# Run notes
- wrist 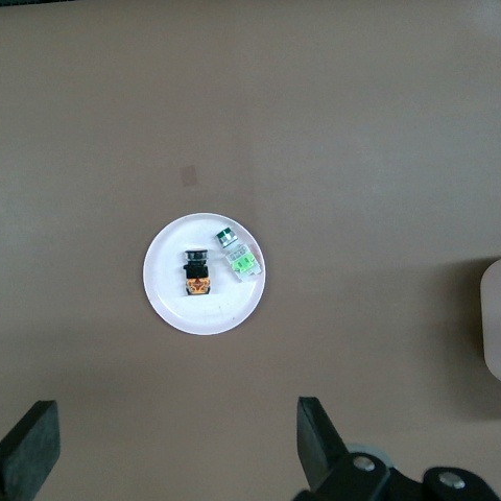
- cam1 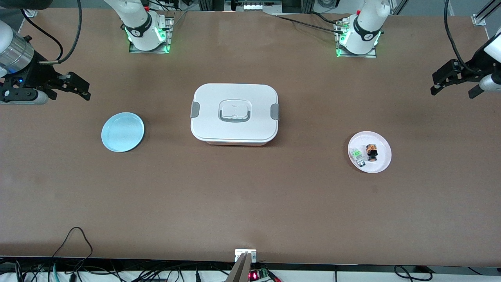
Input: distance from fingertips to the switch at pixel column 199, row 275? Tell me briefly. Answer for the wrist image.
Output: Distance is 440 millimetres.
